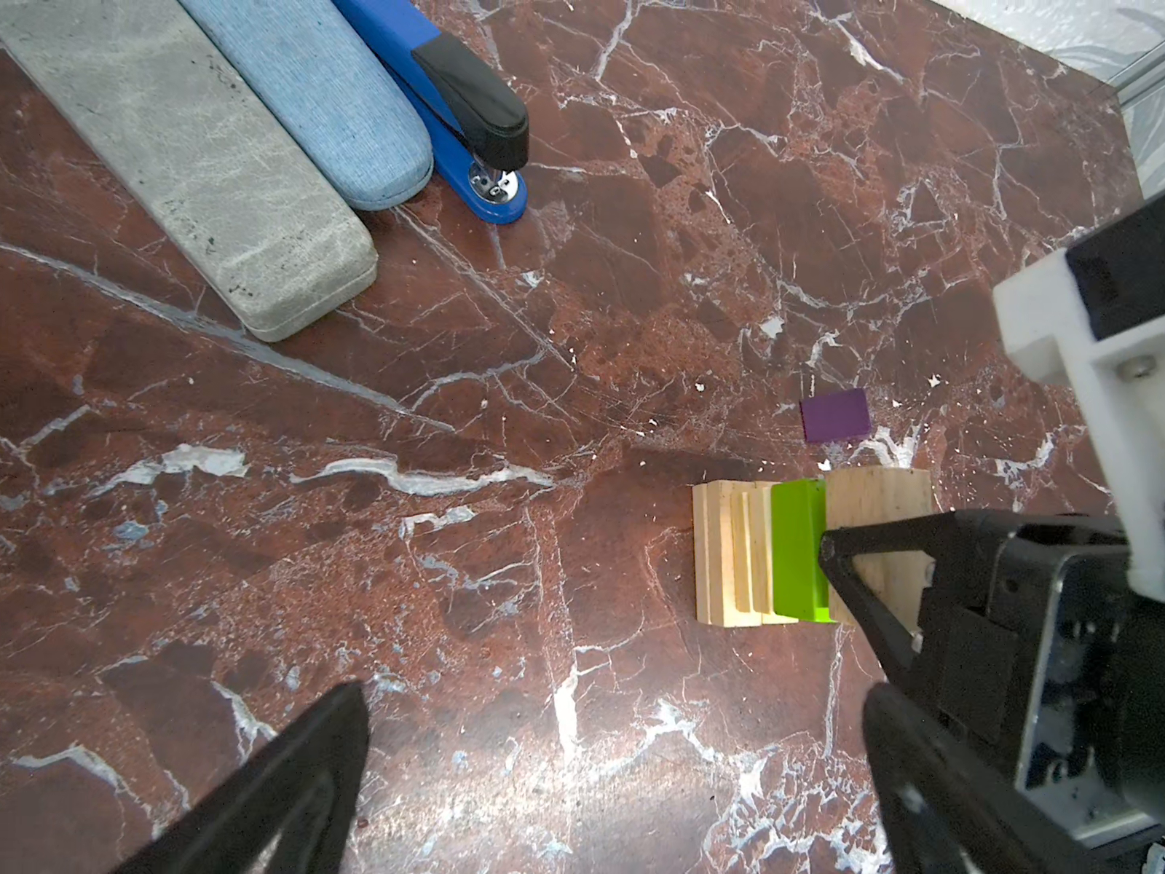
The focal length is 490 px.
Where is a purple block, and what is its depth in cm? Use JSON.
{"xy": [834, 414], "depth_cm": 34.9}
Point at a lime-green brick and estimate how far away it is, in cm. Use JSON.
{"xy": [799, 499], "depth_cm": 23.5}
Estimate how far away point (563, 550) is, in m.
0.273
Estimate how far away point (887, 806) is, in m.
0.087
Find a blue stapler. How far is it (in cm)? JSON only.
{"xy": [474, 116], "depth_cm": 24.3}
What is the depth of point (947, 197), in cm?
45.6
